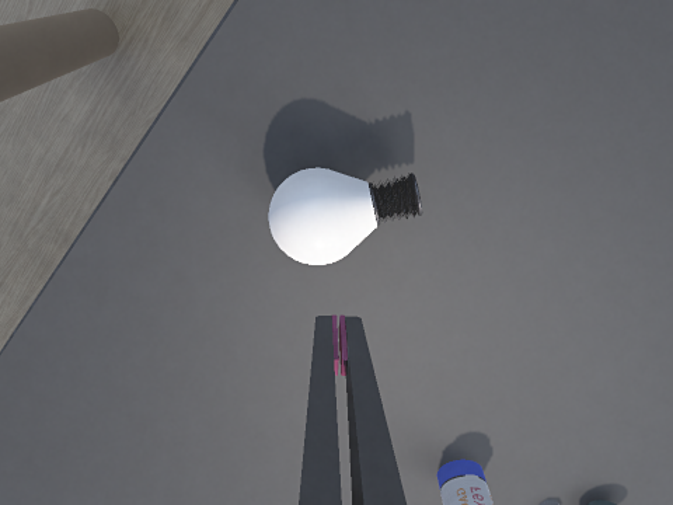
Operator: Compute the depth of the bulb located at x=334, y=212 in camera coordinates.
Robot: ~24.7 cm
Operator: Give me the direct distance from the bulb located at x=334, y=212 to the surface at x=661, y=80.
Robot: ~19.6 cm
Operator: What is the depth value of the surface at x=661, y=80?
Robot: ~26.5 cm
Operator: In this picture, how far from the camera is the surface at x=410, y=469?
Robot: ~44.9 cm
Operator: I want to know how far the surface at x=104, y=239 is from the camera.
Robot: ~30.9 cm
